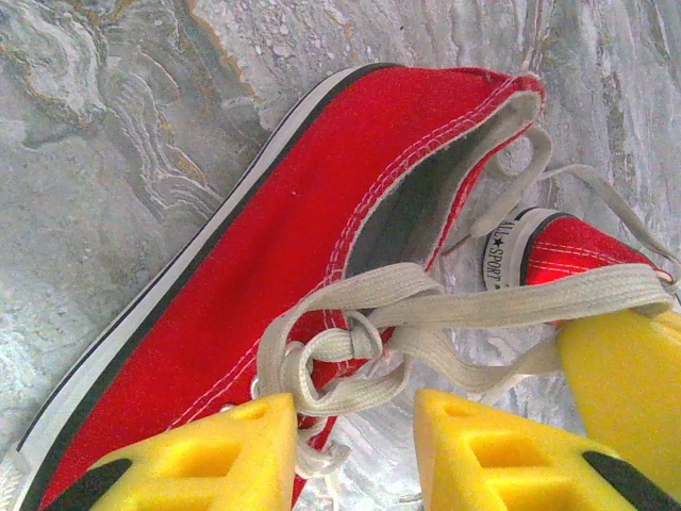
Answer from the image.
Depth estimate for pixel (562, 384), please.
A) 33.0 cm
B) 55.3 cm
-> A) 33.0 cm
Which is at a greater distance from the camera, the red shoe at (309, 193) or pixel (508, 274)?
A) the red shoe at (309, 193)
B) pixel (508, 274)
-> B) pixel (508, 274)
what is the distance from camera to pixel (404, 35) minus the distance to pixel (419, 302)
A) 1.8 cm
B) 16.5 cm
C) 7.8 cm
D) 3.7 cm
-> C) 7.8 cm
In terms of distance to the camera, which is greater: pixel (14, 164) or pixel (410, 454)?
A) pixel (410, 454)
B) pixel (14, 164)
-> A) pixel (410, 454)
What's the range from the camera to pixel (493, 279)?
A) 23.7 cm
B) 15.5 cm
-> A) 23.7 cm
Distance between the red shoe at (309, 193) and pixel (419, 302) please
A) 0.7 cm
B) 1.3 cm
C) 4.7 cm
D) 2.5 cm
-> C) 4.7 cm
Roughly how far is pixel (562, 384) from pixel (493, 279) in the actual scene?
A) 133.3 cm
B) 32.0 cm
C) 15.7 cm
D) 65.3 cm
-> C) 15.7 cm
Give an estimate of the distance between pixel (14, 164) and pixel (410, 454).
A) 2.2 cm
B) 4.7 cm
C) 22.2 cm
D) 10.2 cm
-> C) 22.2 cm
